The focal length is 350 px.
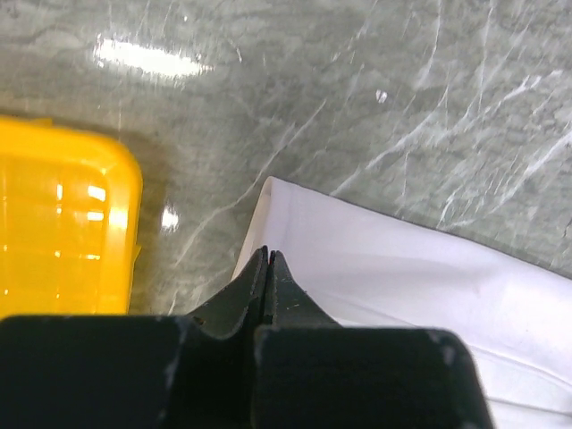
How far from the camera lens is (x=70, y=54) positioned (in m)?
0.167

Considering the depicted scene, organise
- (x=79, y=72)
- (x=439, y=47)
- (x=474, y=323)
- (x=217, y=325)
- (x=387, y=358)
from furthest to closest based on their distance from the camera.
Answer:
(x=474, y=323) → (x=439, y=47) → (x=79, y=72) → (x=217, y=325) → (x=387, y=358)

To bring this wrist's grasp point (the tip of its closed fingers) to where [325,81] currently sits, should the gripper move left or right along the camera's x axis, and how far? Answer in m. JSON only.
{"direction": "right", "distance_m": 0.029}

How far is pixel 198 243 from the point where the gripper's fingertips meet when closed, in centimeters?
7.6

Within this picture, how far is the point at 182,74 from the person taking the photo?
0.589ft

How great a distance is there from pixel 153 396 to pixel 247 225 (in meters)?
0.183

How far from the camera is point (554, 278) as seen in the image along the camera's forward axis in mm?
275

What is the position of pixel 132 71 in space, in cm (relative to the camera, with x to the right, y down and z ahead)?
(-7.6, -7.3, 17.4)

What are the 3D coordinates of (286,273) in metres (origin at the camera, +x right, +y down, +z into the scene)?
(0.001, 0.019, 0.114)

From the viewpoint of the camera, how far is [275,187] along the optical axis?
20.6cm

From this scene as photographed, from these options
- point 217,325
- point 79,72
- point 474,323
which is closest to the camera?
point 217,325

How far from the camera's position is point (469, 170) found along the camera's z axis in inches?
9.06

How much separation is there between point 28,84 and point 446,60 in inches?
8.82

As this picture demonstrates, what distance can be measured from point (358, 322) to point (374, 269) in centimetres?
4.1

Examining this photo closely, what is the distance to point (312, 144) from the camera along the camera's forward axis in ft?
0.670

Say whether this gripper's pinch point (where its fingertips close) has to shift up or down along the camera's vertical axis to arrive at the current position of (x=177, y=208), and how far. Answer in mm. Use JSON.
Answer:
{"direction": "up", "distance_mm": 22}

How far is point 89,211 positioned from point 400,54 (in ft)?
0.638

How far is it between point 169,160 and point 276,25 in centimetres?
9.1

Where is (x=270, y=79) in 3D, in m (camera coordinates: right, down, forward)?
(-0.008, -0.074, 0.188)

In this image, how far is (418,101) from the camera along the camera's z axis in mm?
208

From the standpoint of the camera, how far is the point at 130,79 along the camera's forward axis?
175mm

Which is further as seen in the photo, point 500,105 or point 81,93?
point 500,105

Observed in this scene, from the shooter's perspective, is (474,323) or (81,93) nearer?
(81,93)

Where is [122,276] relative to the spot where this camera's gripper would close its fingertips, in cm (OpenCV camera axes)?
(-6.1, 0.7, -0.6)

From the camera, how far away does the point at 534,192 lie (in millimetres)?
246

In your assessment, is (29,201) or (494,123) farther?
(494,123)

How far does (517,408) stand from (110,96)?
393 millimetres
